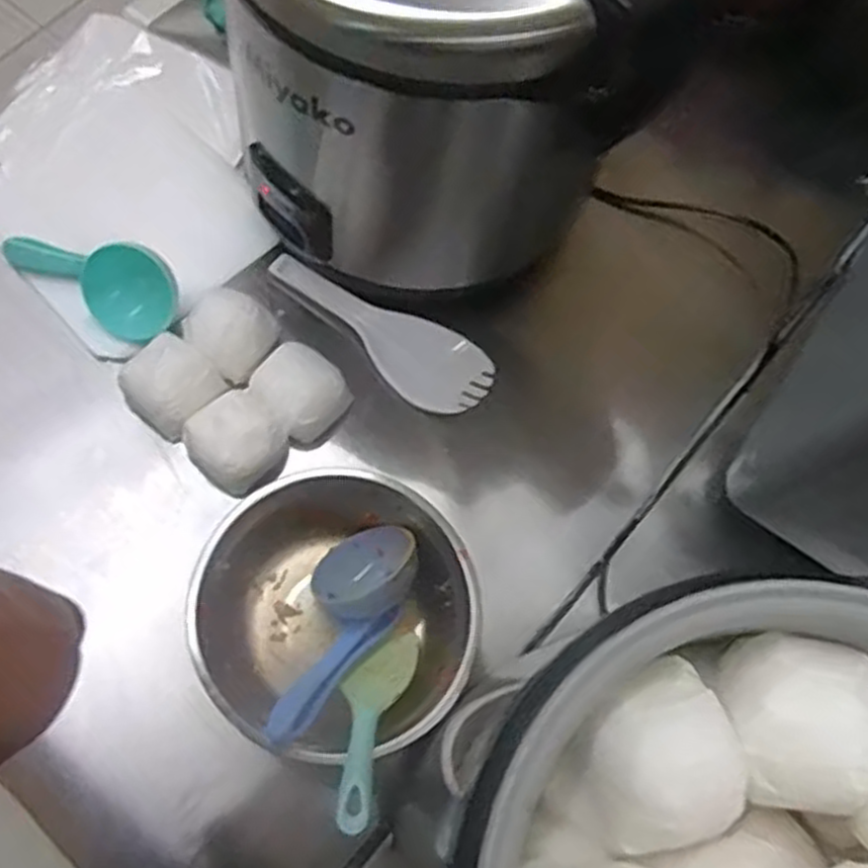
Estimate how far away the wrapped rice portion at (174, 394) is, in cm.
78.1
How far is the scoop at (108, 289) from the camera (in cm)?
82.0
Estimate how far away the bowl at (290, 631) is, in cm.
69.0
